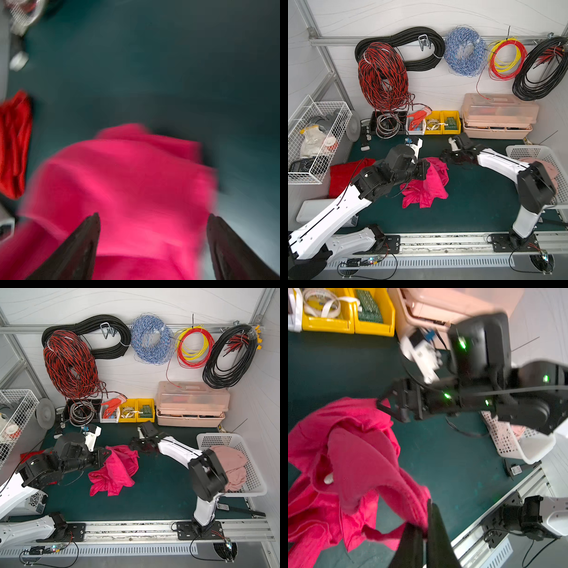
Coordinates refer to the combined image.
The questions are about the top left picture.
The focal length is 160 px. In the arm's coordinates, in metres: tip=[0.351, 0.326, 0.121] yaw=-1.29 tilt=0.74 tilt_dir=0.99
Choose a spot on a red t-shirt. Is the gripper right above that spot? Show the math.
Red t-shirt: pixel (5, 145)
Where the gripper would land: (193, 190)
Offset right in the picture ≈ -0.429 m
Offset up in the picture ≈ 0.051 m
Picture right, in the arm's axes = (cos(yaw), sin(yaw)) = (cos(-1.29), sin(-1.29)) = (0.277, -0.961)
Picture up, in the arm's axes = (-sin(yaw), cos(yaw)) = (0.961, 0.277)
Move = offset right × picture right + offset up × picture up = -0.429 × (0.277, -0.961) + 0.051 × (0.961, 0.277) = (-0.070, 0.426) m
Goal = tip + move = (0.351, 0.326) + (-0.070, 0.426) = (0.281, 0.752) m
Length of the move = √((-0.070)² + 0.426²) = 0.432 m
Lined up (within 0.02 m)? 0.432 ≥ 0.02, so no
